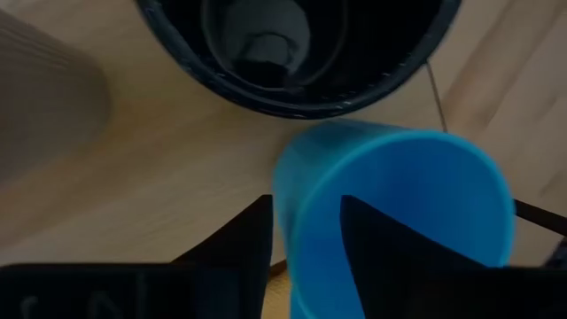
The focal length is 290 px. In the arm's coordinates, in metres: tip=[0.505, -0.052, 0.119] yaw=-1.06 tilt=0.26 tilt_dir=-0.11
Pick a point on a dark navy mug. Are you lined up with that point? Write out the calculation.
Dark navy mug: pixel (297, 53)
Where the gripper would land: (284, 177)
Error right in the picture: about 0.008 m
Error up in the picture: about 0.075 m
Picture right, in the arm's axes = (cos(yaw), sin(yaw)) = (cos(-1.06), sin(-1.06)) = (0.489, -0.872)
Picture up, in the arm's axes = (-sin(yaw), cos(yaw)) = (0.872, 0.489)
Move = error right * picture right + error up * picture up = 0.008 * (0.489, -0.872) + 0.075 * (0.872, 0.489) = (0.069, 0.030) m
Target = tip + move = (0.505, -0.052) + (0.069, 0.030) = (0.574, -0.022) m
Distance to move = sqrt(0.069^2 + 0.030^2) = 0.075 m
Lined up (within 0.02 m)? 0.075 >= 0.02, so no
